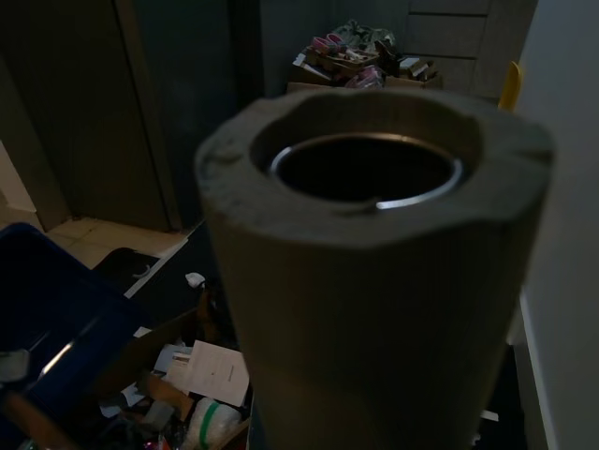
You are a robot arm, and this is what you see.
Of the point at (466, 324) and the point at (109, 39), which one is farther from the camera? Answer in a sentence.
Of the pair the point at (109, 39) and the point at (466, 324), the one farther out is the point at (109, 39).
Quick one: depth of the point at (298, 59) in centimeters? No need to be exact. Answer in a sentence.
The picture puts the point at (298, 59) at a depth of 178 cm.
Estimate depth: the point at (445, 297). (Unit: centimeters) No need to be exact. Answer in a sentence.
As far as I can tell, the point at (445, 297) is 6 cm from the camera.
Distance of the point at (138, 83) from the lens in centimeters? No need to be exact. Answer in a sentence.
The point at (138, 83) appears at a camera distance of 103 cm.
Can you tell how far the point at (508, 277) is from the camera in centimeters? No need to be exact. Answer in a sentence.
The scene depth at the point at (508, 277) is 7 cm.
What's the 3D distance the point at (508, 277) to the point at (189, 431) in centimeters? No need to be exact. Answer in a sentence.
Measured in 3D, the distance from the point at (508, 277) to the point at (189, 431) is 73 cm.
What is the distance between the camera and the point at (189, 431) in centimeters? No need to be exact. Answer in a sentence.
From the viewpoint of this photo, the point at (189, 431) is 66 cm away.
